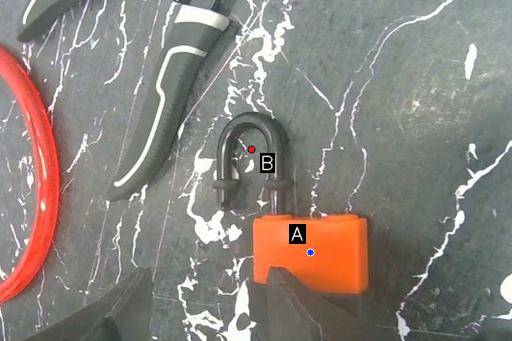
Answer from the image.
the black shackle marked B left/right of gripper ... right
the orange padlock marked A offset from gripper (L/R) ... right by 1.6 inches
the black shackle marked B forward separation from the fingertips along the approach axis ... 2.1 inches
